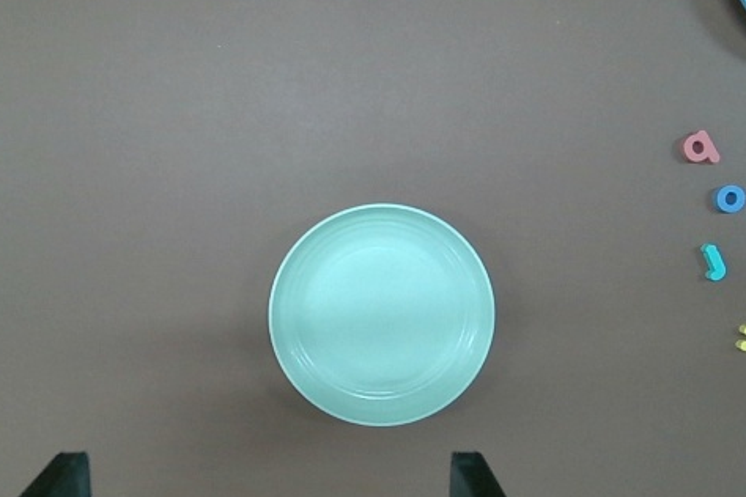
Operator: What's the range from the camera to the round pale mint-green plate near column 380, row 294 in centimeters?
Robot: 55.2
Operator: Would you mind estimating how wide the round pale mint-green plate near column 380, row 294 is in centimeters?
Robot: 19.6
